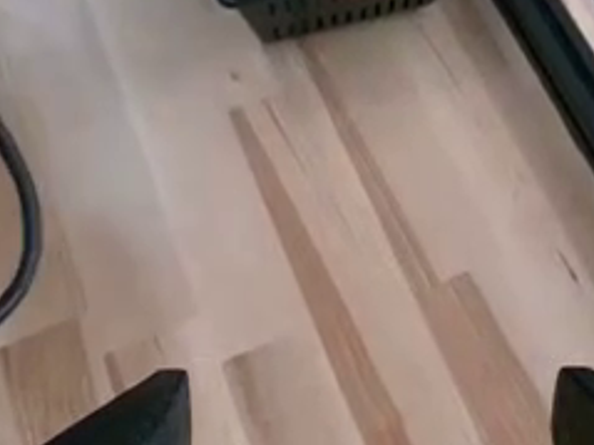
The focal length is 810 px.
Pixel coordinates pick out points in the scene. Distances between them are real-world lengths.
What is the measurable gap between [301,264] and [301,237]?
13mm

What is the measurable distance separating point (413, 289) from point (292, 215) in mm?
64

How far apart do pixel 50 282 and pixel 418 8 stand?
0.219m

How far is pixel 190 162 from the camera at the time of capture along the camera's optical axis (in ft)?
1.245

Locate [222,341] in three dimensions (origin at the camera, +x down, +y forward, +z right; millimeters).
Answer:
(52, 345, -32)

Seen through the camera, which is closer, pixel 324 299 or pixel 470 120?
pixel 324 299

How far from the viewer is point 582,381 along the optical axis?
98mm

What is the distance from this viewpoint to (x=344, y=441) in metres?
0.325

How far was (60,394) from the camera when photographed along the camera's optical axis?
1.126 feet

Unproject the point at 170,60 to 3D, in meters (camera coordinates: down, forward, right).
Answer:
(-0.079, 0.402, -0.062)

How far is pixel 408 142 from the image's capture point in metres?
0.373

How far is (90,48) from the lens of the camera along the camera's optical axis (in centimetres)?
40.9

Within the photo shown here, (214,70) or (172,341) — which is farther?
(214,70)

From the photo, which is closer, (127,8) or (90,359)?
(90,359)

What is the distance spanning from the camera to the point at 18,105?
1.312 ft

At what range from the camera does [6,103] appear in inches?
15.79

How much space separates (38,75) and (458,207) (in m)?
0.217

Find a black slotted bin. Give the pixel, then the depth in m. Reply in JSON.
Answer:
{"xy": [356, 3], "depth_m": 0.373}
